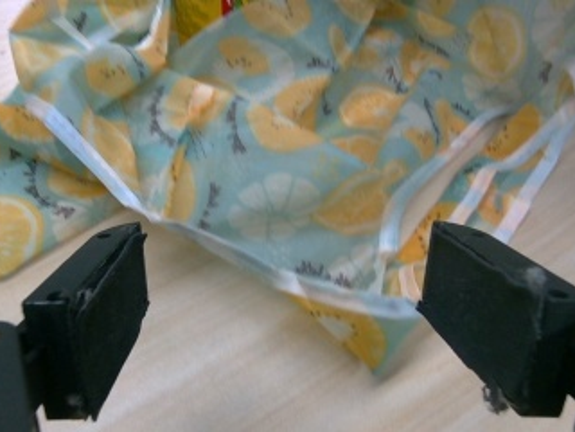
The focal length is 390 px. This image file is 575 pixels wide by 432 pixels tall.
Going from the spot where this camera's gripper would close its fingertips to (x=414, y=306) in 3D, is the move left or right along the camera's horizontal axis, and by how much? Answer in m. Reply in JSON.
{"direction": "right", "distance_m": 0.044}

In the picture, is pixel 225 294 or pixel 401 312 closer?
pixel 401 312

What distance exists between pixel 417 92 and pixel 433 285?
18.9cm

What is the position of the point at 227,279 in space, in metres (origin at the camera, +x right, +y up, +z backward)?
(-0.028, -0.029, -0.178)

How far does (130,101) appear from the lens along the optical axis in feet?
0.652

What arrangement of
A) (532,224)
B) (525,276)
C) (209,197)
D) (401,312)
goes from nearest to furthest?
(525,276) < (401,312) < (209,197) < (532,224)

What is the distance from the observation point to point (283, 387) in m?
0.152

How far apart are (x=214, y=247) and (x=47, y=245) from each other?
0.085 metres

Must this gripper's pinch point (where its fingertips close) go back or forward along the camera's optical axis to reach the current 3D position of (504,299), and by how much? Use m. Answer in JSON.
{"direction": "back", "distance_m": 0.040}

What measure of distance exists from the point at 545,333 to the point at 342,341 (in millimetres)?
92

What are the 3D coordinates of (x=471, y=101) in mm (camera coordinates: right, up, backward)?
(123, 77, -273)

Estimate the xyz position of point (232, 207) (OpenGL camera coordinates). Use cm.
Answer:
(-2.5, 0.4, -17.2)

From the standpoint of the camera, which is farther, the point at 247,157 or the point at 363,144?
the point at 363,144

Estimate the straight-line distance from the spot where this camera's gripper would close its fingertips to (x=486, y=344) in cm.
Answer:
5.5

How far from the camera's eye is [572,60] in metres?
0.243

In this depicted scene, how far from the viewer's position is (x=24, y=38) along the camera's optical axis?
0.584 feet

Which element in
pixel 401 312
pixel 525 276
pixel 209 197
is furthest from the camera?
pixel 209 197

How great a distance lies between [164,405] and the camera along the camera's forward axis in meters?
0.142

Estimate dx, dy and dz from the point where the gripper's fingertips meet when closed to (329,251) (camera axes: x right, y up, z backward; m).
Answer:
(0.019, -0.008, -0.065)

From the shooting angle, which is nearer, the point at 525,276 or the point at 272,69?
the point at 525,276

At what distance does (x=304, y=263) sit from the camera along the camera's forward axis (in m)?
0.174

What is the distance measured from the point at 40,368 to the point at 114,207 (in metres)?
0.142

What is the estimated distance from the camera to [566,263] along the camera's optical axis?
0.205m

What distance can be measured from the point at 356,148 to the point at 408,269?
0.092 meters

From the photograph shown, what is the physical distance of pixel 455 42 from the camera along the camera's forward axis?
0.272 metres

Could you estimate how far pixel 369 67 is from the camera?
0.263 metres
